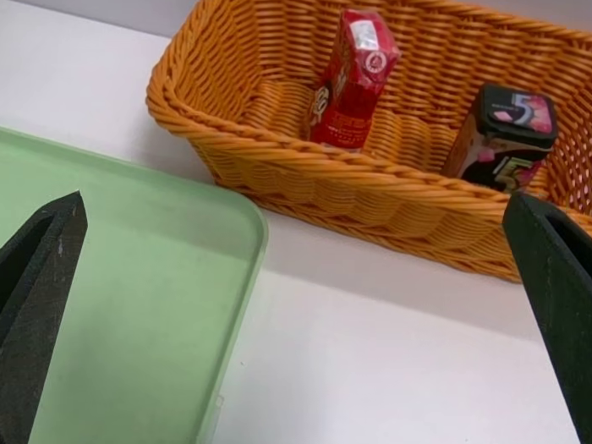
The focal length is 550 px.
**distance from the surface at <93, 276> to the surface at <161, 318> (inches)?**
1.9

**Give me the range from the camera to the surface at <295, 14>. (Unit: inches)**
16.2

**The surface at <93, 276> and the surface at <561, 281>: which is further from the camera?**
surface at <93, 276>

